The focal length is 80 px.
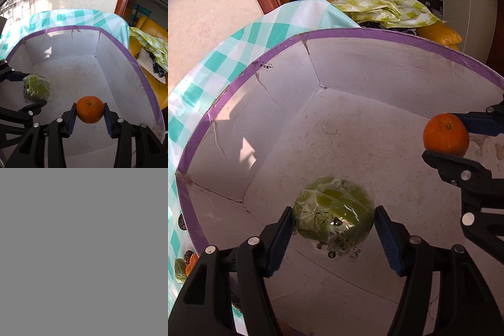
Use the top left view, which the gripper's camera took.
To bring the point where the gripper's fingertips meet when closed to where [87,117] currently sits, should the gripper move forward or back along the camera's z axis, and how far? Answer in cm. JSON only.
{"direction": "back", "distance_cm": 3.4}

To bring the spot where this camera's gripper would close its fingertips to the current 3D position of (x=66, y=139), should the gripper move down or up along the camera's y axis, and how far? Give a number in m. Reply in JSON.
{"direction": "down", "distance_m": 0.082}

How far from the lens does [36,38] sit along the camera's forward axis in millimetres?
178

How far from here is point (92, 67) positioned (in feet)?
0.833

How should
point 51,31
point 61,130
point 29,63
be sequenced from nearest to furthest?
1. point 61,130
2. point 51,31
3. point 29,63

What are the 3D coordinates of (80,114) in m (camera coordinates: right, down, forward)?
(-0.006, 0.040, 0.099)

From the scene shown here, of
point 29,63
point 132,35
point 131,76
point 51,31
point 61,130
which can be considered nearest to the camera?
point 61,130

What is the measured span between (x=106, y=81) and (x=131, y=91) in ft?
0.325

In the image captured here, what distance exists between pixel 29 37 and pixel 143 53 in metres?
1.022

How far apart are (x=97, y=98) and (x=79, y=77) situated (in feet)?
0.433

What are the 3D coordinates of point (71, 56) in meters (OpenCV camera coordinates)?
(-0.045, -0.097, 0.272)

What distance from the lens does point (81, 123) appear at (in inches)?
6.48

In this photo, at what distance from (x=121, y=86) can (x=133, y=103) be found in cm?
5.0

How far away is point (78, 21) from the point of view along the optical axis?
1.181 ft

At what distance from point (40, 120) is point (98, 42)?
28.0 cm

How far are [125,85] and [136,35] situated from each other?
0.943 meters

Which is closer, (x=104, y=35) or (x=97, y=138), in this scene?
(x=97, y=138)

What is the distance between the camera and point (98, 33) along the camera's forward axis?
209 mm

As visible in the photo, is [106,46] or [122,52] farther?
[106,46]

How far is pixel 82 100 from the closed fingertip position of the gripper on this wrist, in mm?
30

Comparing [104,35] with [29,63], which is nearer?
[104,35]

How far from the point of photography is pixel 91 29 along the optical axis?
0.201 m

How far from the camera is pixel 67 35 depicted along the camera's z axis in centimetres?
21.0

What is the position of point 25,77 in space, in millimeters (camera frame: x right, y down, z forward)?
(-108, -13, 117)

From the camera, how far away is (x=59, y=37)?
0.209 meters

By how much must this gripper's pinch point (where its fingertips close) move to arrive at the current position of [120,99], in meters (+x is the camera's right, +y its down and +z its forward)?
(0.075, -0.002, 0.045)

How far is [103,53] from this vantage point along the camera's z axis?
224mm
